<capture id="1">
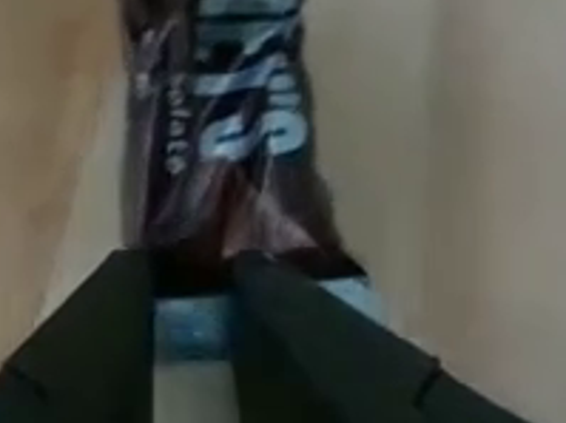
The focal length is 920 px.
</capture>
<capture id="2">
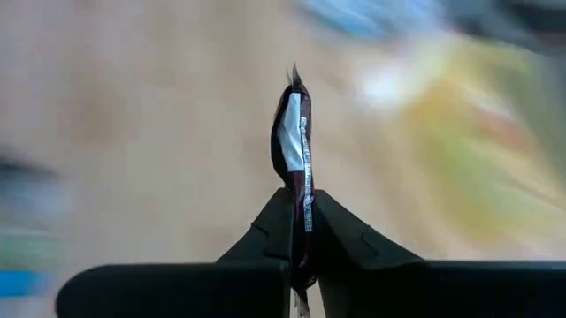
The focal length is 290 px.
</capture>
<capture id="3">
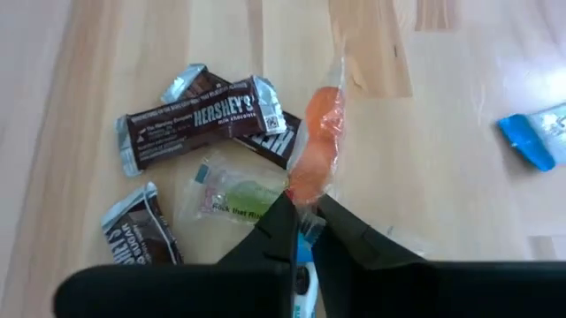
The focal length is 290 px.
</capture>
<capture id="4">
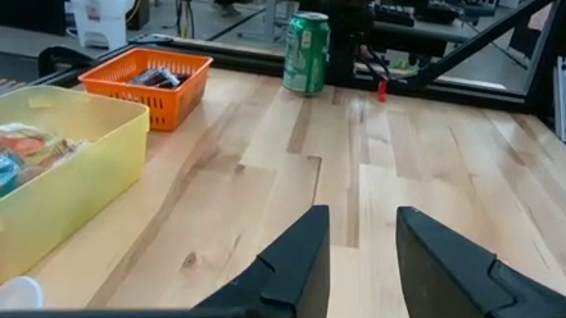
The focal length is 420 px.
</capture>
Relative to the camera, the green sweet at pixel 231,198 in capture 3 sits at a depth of 13.5 cm.
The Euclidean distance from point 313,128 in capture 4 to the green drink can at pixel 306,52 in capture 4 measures 14.0 cm.
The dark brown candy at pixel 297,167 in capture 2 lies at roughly 9.9 cm from the camera.
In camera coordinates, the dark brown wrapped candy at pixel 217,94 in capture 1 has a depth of 11.1 cm.
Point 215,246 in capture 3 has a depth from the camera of 13.4 cm.
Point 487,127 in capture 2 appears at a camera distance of 32.4 cm.
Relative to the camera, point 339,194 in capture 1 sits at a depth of 12.5 cm.
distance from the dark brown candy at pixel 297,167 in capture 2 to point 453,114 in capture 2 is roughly 29.3 cm
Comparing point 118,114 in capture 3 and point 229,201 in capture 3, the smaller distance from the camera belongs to point 229,201 in capture 3.
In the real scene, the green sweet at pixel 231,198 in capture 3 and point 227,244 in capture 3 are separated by 2.1 cm, point to point.
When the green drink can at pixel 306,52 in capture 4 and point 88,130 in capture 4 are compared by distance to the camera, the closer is point 88,130 in capture 4.
